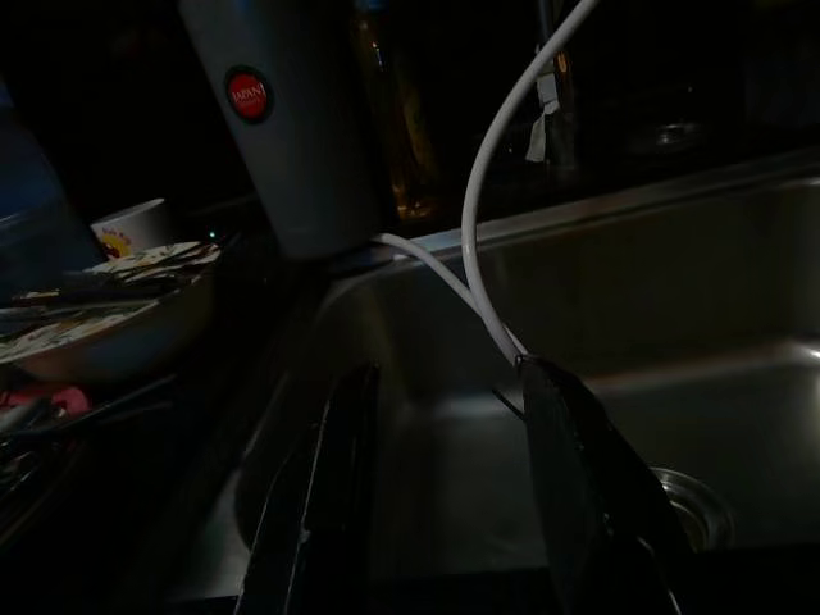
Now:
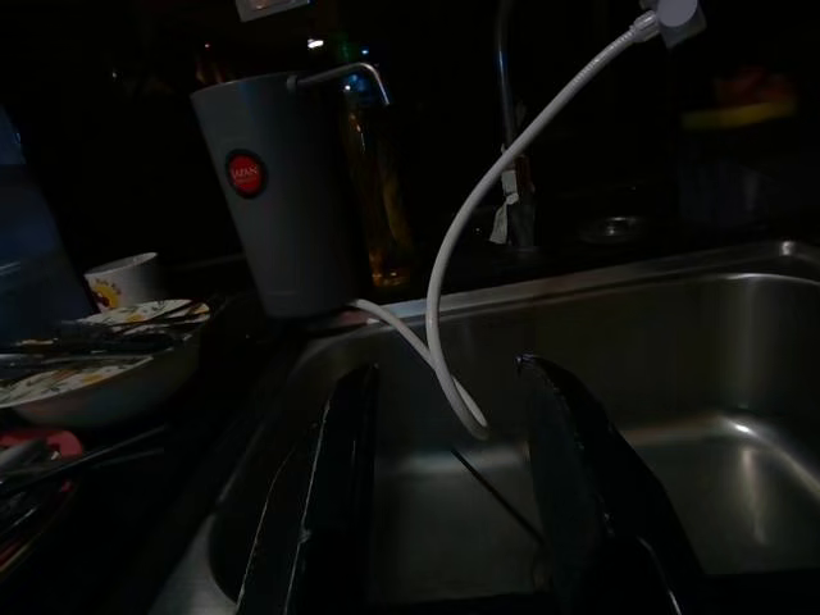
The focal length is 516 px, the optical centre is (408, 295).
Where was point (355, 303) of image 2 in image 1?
[380, 237]
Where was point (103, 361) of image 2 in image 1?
[107, 310]
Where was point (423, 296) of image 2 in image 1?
[454, 227]
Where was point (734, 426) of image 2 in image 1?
[808, 352]
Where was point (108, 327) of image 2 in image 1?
[113, 274]
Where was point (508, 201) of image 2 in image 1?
[546, 111]
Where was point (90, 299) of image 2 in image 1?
[100, 251]
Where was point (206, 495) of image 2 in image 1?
[230, 449]
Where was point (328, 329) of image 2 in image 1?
[352, 268]
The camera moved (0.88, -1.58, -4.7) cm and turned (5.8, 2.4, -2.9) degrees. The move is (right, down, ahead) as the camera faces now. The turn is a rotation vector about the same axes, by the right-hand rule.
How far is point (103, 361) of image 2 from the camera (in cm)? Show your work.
In image 1: (107, 310)
Lens distortion: small
With the camera's turn undone = (107, 310) rotated by (-5.8, -2.4, 2.9) degrees = (73, 347)
Parallax in x = 73 − 103 = -30 px
Pixels from centre = 73 − 408 = -335 px
Depth = (focal length × move right − pixels from centre × move ahead) ÷ parallax = (516 × 0.88 − (-335) × (-4.7)) ÷ (-30) = (454.08 − 1574.5) ÷ (-30) = -1120.42 ÷ (-30) = 37.3 cm
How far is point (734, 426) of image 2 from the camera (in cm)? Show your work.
In image 1: (808, 352)
Lens distortion: small
With the camera's turn undone = (808, 352) rotated by (-5.8, -2.4, 2.9) degrees = (777, 423)
Parallax in x = 777 − 734 = 43 px
Pixels from centre = 777 − 408 = 369 px
Depth = (focal length × move right − pixels from centre × move ahead) ÷ parallax = (516 × 0.88 − 369 × (-4.7)) ÷ 43 = (454.08 − (-1734.3)) ÷ 43 = 2188.38 ÷ 43 = 50.9 cm
